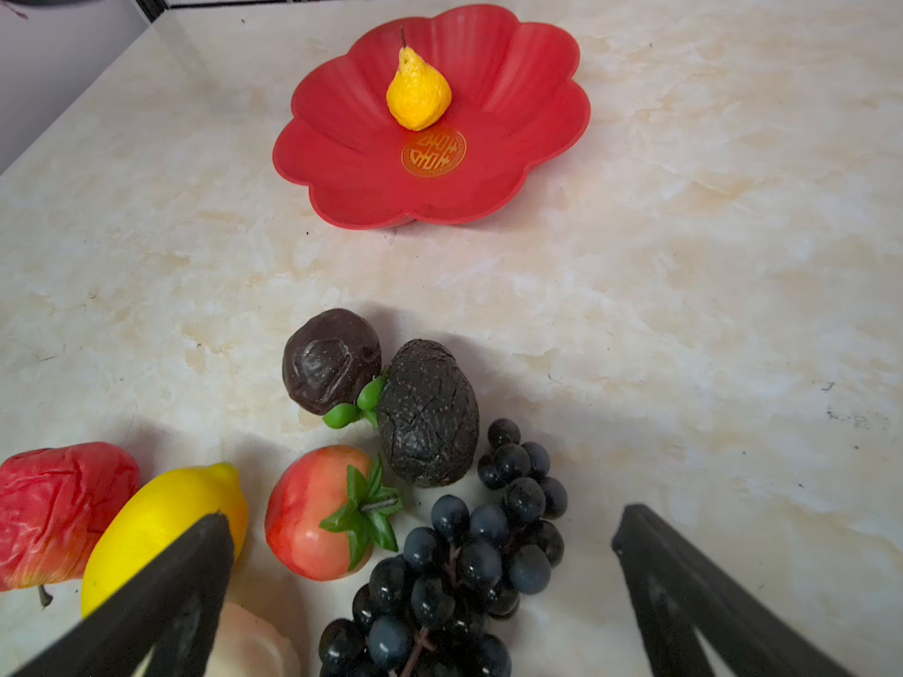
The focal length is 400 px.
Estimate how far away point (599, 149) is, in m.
0.331
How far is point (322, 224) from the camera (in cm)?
35.4
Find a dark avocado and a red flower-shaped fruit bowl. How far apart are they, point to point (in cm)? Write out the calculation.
Dark avocado: pixel (425, 409), depth ≈ 20.1 cm
Red flower-shaped fruit bowl: pixel (382, 174), depth ≈ 36.6 cm
Difference in the image plane ≈ 16.3 cm
Depth difference = 36.6 - 20.1 = 16.5 cm
Distance = sqrt(difference in the image plane^2 + depth difference^2) = sqrt(16.3^2 + 16.5^2) = 23.2 cm
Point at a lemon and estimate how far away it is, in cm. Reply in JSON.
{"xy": [186, 493], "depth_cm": 20.7}
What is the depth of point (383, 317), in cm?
29.6
